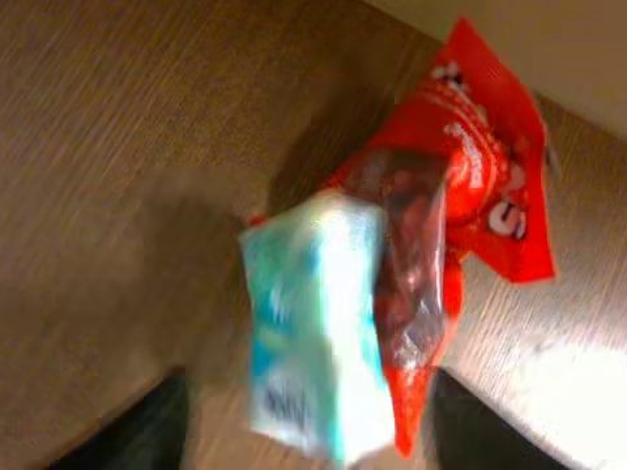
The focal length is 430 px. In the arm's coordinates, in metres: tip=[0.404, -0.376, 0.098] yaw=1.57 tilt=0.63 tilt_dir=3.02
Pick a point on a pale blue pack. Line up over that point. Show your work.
Pale blue pack: at (314, 325)
Going straight down, the gripper lands at: (295, 366)
Offset right in the image ≈ 0.006 m
Offset up in the image ≈ 0.013 m
Image right, in the arm's axes = (cos(yaw), sin(yaw)) = (cos(1.57), sin(1.57)) = (0.001, 1.000)
Image up, in the arm's axes = (-sin(yaw), cos(yaw)) = (-1.000, 0.001)
Move = offset right · image right + offset up · image up = 0.006 · (0.001, 1.000) + 0.013 · (-1.000, 0.001) = (-0.013, 0.006) m
Target = tip + move = (0.404, -0.376) + (-0.013, 0.006) = (0.391, -0.370) m
Distance to move = √((-0.013)² + 0.006²) = 0.014 m
Already lined up (within 0.02 m)? 0.014 < 0.02, so yes
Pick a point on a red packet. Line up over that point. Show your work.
Red packet: at (474, 196)
Going straight down, the gripper lands at: (295, 366)
Offset right in the image ≈ 0.071 m
Offset up in the image ≈ 0.063 m
Image right, in the arm's axes = (cos(yaw), sin(yaw)) = (cos(1.57), sin(1.57)) = (0.001, 1.000)
Image up, in the arm's axes = (-sin(yaw), cos(yaw)) = (-1.000, 0.001)
Move = offset right · image right + offset up · image up = 0.071 · (0.001, 1.000) + 0.063 · (-1.000, 0.001) = (-0.063, 0.071) m
Target = tip + move = (0.404, -0.376) + (-0.063, 0.071) = (0.341, -0.305) m
Distance to move = √((-0.063)² + 0.071²) = 0.095 m
Already lined up (within 0.02 m)? 0.095 ≥ 0.02, so no
